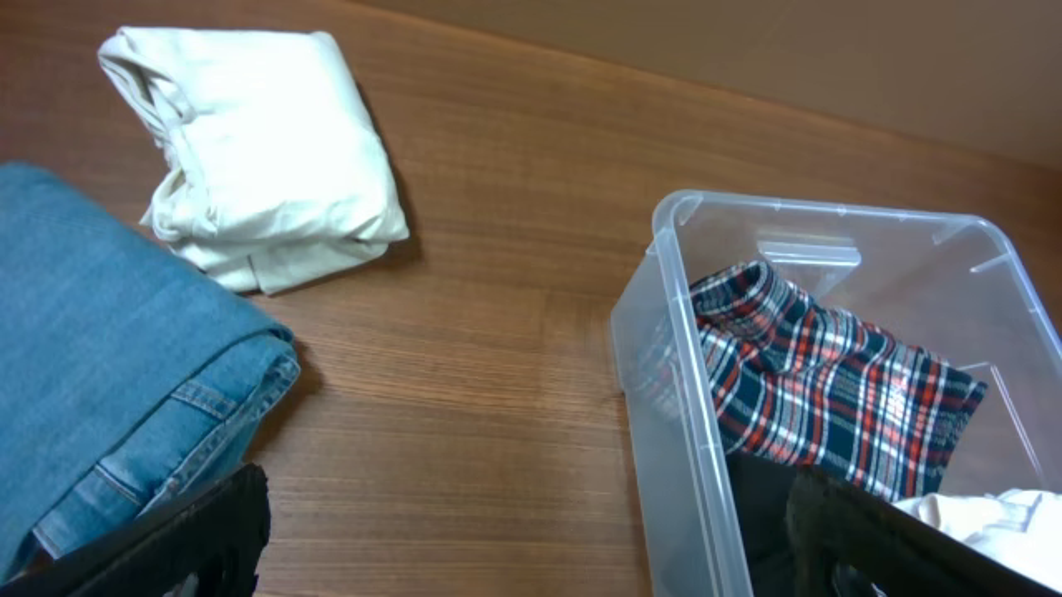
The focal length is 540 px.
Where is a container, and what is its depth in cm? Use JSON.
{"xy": [666, 382], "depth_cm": 32.0}
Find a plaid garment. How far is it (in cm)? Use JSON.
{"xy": [815, 382], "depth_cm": 38.2}
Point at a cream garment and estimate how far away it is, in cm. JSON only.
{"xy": [266, 158], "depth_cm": 35.2}
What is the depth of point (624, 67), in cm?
56.5
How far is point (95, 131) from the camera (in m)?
0.403
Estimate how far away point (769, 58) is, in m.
0.547
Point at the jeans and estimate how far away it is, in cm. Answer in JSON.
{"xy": [100, 365], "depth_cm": 29.4}
